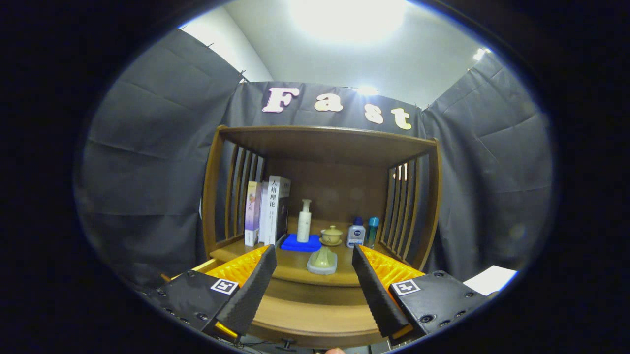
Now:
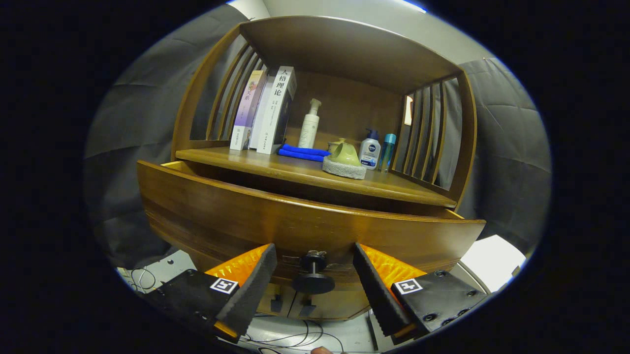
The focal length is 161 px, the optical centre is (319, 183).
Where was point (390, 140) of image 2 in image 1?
[373, 223]
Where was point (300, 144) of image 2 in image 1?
[298, 237]
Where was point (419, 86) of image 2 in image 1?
[399, 162]
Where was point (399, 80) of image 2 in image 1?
[381, 160]
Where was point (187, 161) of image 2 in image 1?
[219, 261]
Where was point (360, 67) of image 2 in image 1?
[340, 156]
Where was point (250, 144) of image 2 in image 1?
[260, 239]
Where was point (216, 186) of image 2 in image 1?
hidden
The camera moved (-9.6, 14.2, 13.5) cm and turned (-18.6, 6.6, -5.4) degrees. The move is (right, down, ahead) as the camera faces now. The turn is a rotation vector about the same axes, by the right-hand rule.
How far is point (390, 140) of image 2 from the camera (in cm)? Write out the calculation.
Same point in image 1: (373, 223)
Lens distortion: too large to triangulate
Depth ≈ 44.8 cm
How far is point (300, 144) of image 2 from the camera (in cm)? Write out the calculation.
Same point in image 1: (298, 237)
Lens distortion: too large to triangulate
Depth ≈ 43.3 cm
